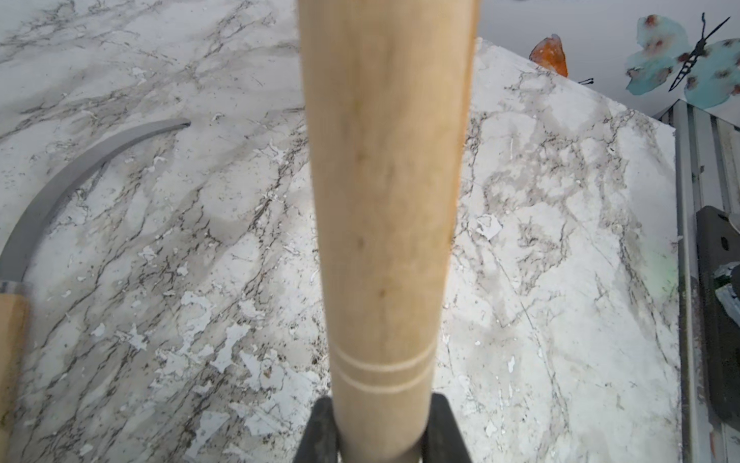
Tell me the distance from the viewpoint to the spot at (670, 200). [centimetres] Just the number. 34.0
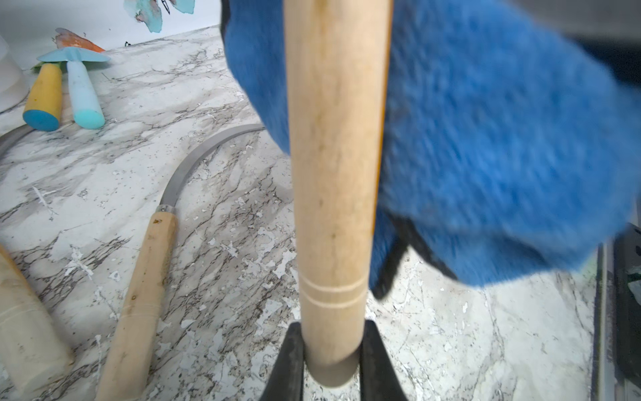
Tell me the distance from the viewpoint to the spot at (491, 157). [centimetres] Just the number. 4.8
